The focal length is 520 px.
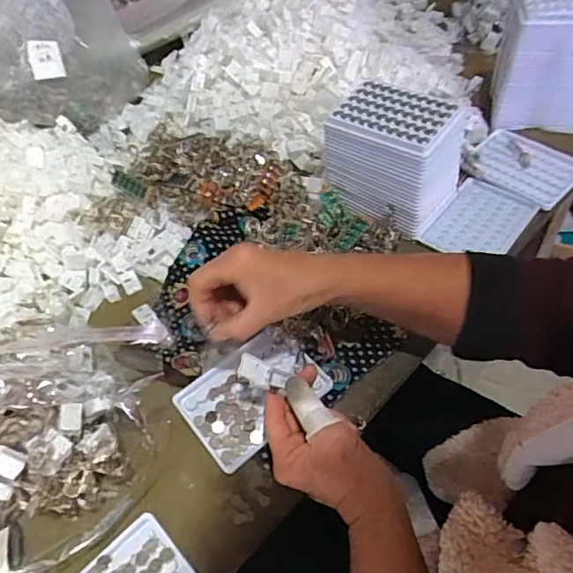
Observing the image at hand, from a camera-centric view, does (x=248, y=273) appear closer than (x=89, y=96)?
Yes

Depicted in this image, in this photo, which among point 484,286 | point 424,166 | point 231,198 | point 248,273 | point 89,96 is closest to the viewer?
point 248,273

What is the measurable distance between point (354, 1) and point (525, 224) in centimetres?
41.9

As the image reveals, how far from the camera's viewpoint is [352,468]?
15.36 inches

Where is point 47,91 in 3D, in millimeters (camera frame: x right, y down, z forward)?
(-337, -275, 729)

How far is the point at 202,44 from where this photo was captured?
0.73 m

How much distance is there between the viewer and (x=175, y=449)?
48.5 cm

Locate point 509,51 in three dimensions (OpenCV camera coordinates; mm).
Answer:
(271, -286, 629)

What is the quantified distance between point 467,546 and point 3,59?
771 mm

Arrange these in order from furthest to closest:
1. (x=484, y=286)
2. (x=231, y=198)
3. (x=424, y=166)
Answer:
(x=231, y=198) > (x=424, y=166) > (x=484, y=286)

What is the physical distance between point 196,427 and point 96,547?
0.13 m

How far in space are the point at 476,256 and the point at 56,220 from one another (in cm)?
48.9

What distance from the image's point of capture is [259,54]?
68.8 cm

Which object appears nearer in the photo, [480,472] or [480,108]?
[480,472]

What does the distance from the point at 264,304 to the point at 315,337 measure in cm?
10.1

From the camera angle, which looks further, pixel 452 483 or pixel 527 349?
pixel 452 483

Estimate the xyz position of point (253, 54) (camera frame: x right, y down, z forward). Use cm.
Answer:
(-4.4, -31.1, 69.2)

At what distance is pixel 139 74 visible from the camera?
0.85 m

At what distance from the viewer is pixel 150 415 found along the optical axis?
20.16 inches

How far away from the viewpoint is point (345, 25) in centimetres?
72.1

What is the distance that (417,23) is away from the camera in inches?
33.14

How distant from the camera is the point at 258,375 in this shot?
1.413 ft

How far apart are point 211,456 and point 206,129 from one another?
462mm
